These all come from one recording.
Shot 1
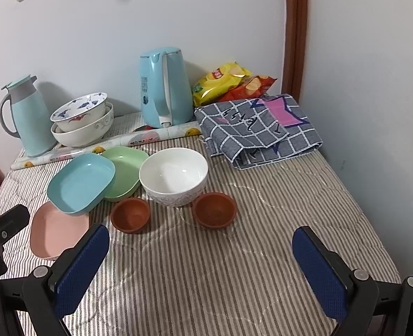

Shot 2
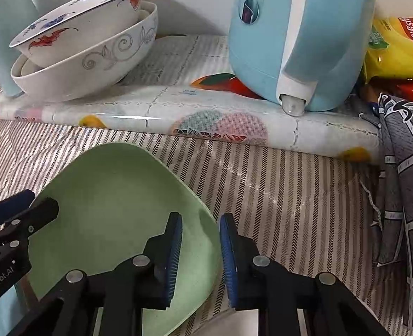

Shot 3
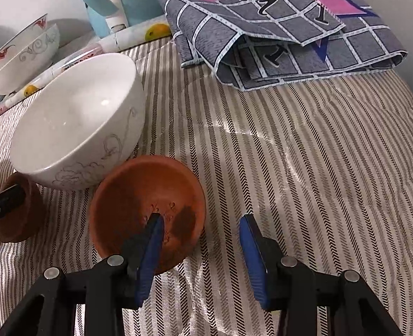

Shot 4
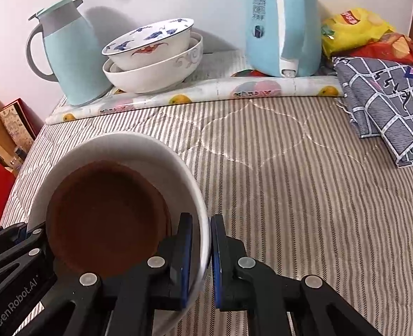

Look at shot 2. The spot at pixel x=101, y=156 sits 15.6 cm from the camera.
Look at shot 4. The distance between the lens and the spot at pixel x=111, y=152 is 13.2 cm.
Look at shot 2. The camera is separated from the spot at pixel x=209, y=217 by 12.6 cm.
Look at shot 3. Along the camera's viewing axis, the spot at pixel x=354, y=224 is 11.6 cm out.
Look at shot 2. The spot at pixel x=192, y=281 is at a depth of 12.1 cm.
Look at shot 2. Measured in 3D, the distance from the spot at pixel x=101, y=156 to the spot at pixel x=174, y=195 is 6.8 cm.
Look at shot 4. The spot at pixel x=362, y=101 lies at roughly 23.8 cm from the camera.
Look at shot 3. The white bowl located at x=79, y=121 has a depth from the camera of 17.9 cm.
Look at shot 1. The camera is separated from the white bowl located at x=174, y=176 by 42.5 cm.
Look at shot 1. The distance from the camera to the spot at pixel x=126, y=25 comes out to 49.1 cm.
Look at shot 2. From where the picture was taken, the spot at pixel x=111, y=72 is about 17.8 cm away.
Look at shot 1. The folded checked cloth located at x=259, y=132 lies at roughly 48.9 cm from the camera.
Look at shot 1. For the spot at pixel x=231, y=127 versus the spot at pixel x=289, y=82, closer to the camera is the spot at pixel x=231, y=127.
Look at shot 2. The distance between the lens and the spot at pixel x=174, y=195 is 14.0 cm.
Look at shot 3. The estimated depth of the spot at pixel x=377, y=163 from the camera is 13.1 cm.
